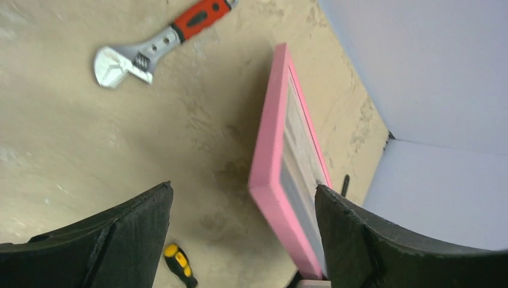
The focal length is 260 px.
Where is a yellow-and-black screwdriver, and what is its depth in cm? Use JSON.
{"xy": [180, 264], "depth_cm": 39.6}
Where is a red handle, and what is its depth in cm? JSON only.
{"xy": [201, 18], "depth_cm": 37.2}
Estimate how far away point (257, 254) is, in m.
0.556
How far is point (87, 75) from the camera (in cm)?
30.2
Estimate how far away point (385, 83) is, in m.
0.720
